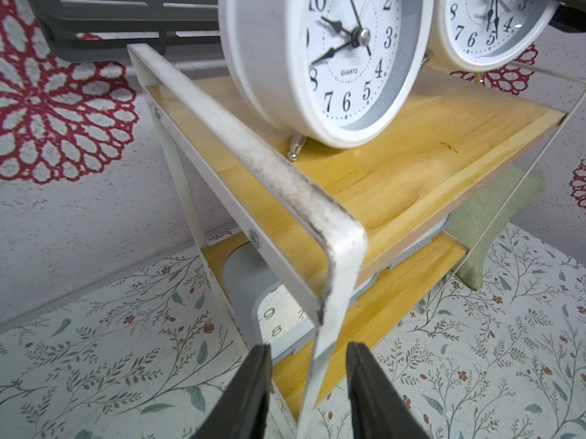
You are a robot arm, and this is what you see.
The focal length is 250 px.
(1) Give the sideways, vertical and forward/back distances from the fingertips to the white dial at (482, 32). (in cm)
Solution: 11.6 right, 11.8 up, 14.2 forward
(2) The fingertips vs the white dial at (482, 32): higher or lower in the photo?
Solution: lower
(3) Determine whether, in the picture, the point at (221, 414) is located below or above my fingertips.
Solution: below
